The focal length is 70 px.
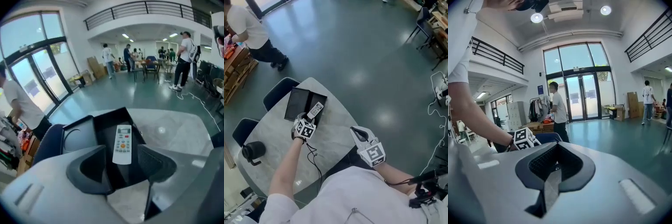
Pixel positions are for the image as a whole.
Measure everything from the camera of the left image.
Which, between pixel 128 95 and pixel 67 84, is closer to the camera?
pixel 128 95

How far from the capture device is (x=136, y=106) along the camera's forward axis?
1.25 metres

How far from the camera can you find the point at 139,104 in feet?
4.16

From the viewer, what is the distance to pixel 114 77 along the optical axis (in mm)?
3042

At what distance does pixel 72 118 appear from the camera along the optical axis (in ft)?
5.28

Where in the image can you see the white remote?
(122, 144)

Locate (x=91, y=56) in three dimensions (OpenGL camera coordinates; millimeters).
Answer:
(-1217, 3026, -2966)

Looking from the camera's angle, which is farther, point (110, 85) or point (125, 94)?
point (110, 85)

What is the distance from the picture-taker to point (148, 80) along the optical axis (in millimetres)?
1913

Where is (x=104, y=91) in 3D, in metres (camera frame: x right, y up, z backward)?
(-0.255, 0.659, -2.106)

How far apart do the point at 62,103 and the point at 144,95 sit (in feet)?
9.74

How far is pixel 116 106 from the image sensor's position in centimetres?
145.2

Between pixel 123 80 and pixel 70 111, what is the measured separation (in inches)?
86.22

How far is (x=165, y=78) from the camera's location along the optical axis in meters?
1.82

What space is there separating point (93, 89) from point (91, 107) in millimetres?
1125

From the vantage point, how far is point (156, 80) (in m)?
1.83

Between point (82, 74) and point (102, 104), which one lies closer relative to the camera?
point (102, 104)

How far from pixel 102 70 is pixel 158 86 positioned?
3537 mm
